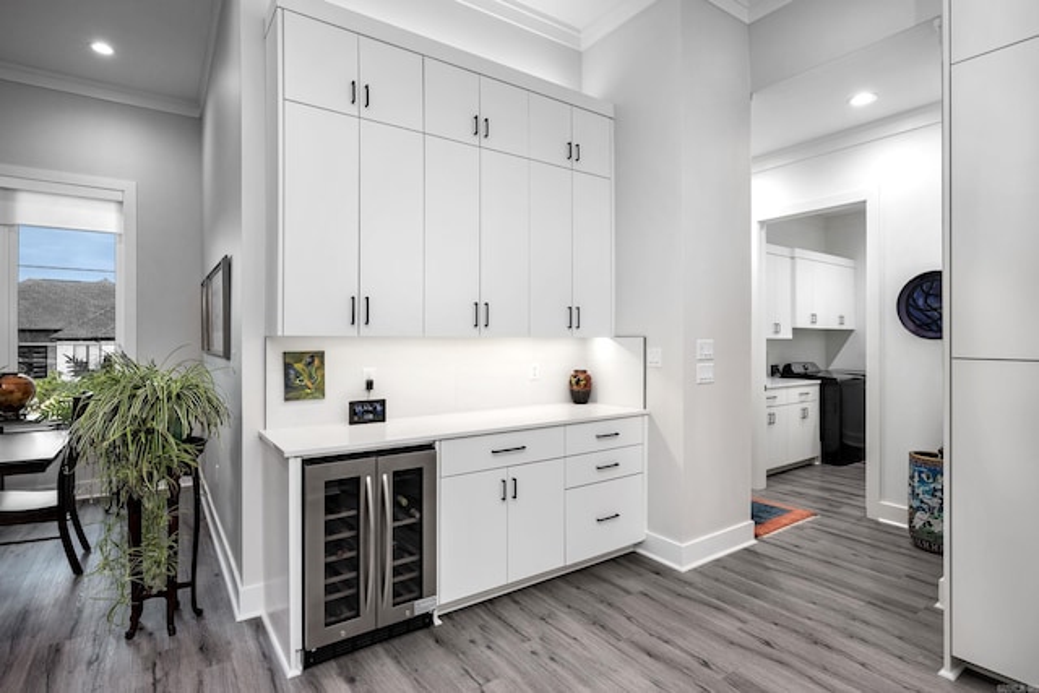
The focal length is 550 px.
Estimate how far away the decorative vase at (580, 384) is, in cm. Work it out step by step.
Edge pixels: (580, 369), (580, 404)
Physical size: about 22.9 cm
Apparent size = 404 - 369 = 35 px
Depth = focal length * physical size / apparent size = 550 * 22.9 / 35 = 359.9 cm
